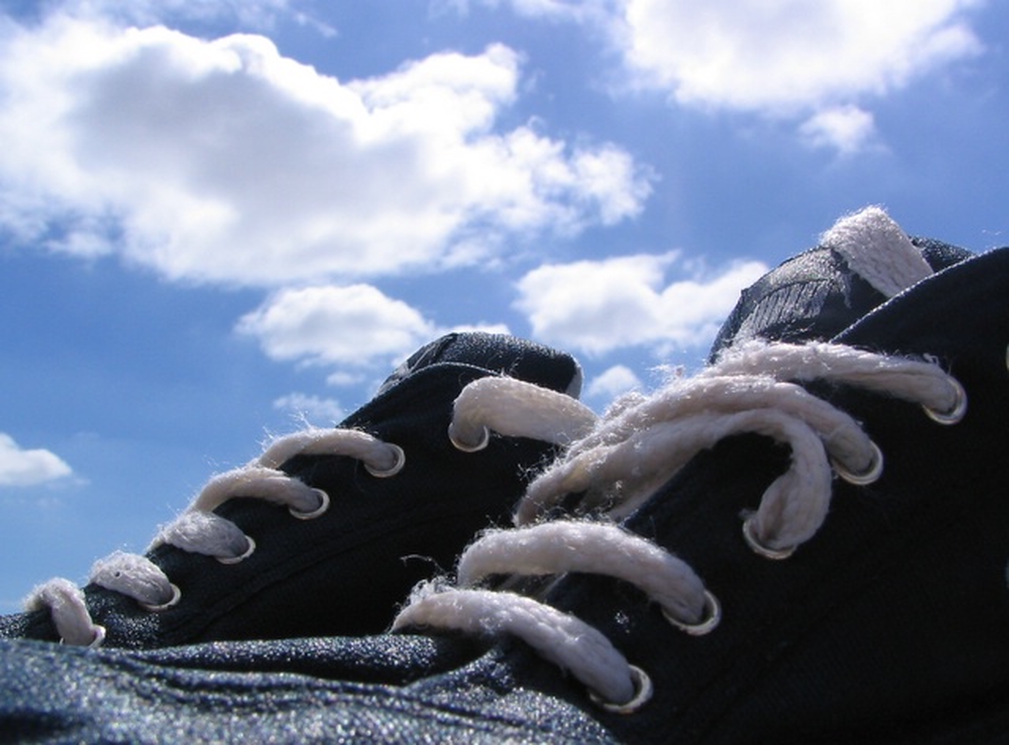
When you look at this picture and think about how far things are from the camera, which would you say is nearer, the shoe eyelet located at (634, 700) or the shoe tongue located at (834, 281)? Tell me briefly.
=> I'd say the shoe eyelet.
